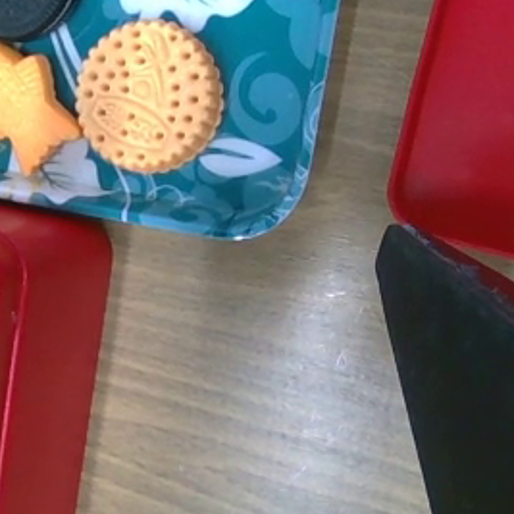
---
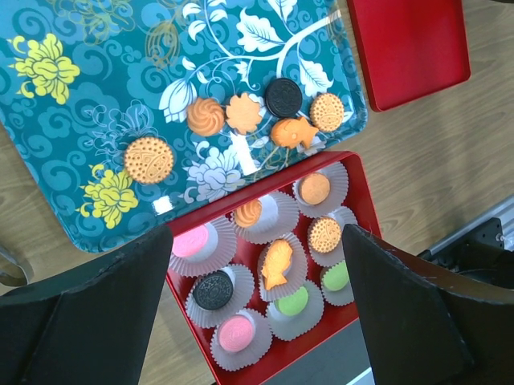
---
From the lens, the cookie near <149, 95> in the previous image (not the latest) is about 235 millimetres away.
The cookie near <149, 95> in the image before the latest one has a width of 47 millimetres.
